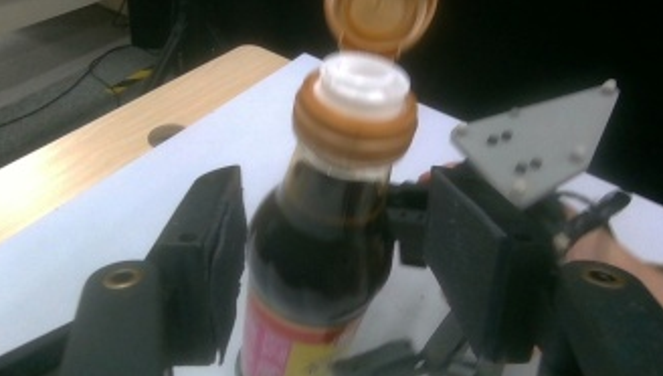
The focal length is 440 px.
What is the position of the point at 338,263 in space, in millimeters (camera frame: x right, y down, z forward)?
(2, 29, 171)

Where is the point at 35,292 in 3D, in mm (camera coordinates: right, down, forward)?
(-217, 77, 303)

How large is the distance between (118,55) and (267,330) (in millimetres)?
1804

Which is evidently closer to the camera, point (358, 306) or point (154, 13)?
point (358, 306)

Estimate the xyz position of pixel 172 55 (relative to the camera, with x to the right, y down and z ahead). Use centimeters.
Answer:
(-52.8, -44.0, 139.6)

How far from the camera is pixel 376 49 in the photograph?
15.5 centimetres

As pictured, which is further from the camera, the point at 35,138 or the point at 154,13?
the point at 154,13

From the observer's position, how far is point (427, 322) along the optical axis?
358 mm

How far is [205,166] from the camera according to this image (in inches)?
16.97

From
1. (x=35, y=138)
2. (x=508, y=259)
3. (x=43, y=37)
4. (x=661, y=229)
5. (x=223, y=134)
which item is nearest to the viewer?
(x=508, y=259)

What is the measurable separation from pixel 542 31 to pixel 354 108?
73.8cm

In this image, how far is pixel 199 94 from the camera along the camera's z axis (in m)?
0.549

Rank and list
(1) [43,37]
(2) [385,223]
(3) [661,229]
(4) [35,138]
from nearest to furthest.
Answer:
1. (2) [385,223]
2. (3) [661,229]
3. (4) [35,138]
4. (1) [43,37]

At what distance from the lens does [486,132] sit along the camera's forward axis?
21.2cm

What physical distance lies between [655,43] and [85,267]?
0.809 metres

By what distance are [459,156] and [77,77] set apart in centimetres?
152.6

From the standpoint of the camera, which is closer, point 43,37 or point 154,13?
point 154,13

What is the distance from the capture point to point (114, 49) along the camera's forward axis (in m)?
1.709

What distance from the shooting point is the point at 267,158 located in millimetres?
459

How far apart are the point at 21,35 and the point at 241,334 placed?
1.928m

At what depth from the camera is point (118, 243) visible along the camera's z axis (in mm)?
347

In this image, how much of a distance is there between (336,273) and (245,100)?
1.300 ft

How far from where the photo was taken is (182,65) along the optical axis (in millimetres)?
1453
